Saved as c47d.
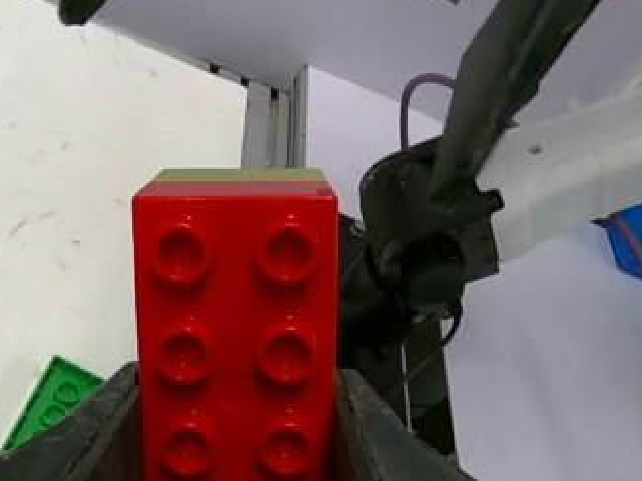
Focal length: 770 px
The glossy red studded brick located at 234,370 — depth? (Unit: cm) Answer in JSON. {"estimate_cm": 12.2}
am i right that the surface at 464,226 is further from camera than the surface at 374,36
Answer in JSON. {"estimate": false}
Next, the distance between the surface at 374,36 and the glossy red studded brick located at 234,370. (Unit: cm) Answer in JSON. {"estimate_cm": 63.0}
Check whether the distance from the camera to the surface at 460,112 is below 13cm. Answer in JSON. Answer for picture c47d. {"estimate": false}
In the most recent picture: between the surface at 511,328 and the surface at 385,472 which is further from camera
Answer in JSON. {"estimate": "surface at 511,328"}
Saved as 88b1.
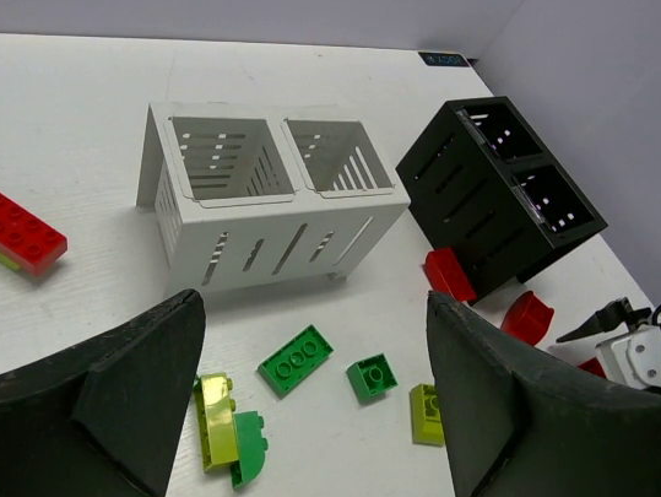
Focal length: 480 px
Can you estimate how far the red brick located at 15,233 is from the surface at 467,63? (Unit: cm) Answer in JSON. {"estimate_cm": 76.4}
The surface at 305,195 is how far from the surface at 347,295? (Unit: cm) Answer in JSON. {"estimate_cm": 16.0}
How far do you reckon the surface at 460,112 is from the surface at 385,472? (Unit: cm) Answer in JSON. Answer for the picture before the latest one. {"estimate_cm": 10.1}
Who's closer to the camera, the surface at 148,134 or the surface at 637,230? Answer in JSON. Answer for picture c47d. {"estimate": "surface at 148,134"}
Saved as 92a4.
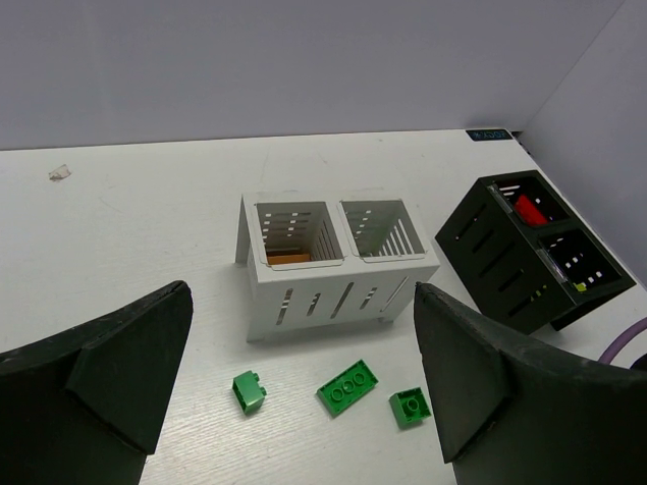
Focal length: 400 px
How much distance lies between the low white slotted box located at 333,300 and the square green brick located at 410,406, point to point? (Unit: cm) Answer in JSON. {"estimate_cm": 15.0}
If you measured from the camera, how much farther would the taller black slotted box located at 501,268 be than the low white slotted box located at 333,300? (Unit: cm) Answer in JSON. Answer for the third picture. {"estimate_cm": 9.0}
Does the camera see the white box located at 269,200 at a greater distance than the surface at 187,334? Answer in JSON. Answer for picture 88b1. {"estimate": true}
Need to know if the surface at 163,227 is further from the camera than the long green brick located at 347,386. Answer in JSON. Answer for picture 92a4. {"estimate": true}
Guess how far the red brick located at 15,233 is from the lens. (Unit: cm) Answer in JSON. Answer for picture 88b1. {"estimate_cm": 34.9}
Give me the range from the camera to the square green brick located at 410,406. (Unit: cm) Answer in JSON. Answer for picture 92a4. {"estimate_cm": 43.9}
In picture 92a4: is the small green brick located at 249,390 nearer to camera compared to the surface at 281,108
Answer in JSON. {"estimate": true}
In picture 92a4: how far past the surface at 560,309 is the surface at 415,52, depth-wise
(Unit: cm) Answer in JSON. {"estimate_cm": 18.5}
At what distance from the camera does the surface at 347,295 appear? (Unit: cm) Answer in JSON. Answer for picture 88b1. {"estimate_cm": 48.5}
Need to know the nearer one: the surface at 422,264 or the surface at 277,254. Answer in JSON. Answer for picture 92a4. {"estimate": "surface at 422,264"}
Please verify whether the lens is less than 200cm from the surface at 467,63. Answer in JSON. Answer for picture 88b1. {"estimate": true}
